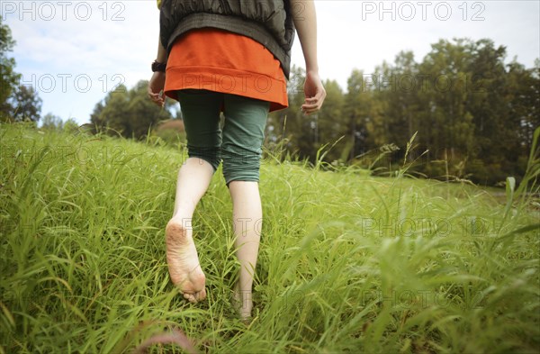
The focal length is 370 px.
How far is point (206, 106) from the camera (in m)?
1.187
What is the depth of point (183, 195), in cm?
112.6
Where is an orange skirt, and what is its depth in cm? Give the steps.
Pixel: (225, 67)
Edge pixels: (169, 54), (286, 81)
Size in pixels = √((286 − 169)² + (81 − 54)²) = 120 px
Actual size ≈ 35.0 cm
Depth = focal length × actual size ÷ size in pixels = 370 × 35.0 ÷ 120 = 107.9 cm
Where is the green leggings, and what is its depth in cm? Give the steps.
Pixel: (232, 134)
Edge pixels: (187, 89), (258, 179)
Size in pixels = √((258 − 187)² + (179 − 89)²) = 115 px
Actual size ≈ 35.9 cm
Depth = focal length × actual size ÷ size in pixels = 370 × 35.9 ÷ 115 = 115.5 cm
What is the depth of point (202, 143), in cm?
123.4
